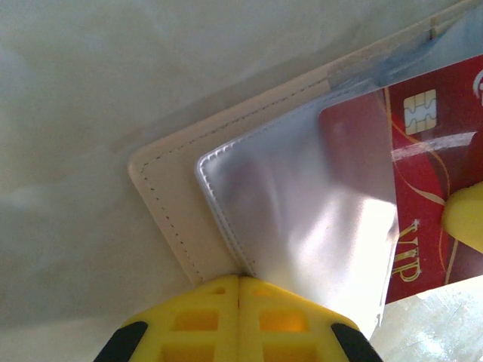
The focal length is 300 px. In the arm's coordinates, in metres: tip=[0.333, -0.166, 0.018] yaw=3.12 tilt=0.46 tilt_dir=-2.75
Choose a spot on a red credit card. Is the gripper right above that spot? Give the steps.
Red credit card: pixel (426, 188)
Going straight down, the gripper lands at: (234, 285)
Offset right in the picture ≈ 0.058 m
Offset up in the picture ≈ 0.031 m
Picture right, in the arm's axes = (cos(yaw), sin(yaw)) = (cos(3.12), sin(3.12)) = (-1.000, 0.022)
Picture up, in the arm's axes = (-sin(yaw), cos(yaw)) = (-0.022, -1.000)
Move = offset right × picture right + offset up × picture up = 0.058 × (-1.000, 0.022) + 0.031 × (-0.022, -1.000) = (-0.059, -0.030) m
Goal = tip + move = (0.333, -0.166) + (-0.059, -0.030) = (0.274, -0.196) m
Distance to move = √((-0.059)² + (-0.030)²) = 0.066 m
Lined up (within 0.02 m)? 0.066 ≥ 0.02, so no
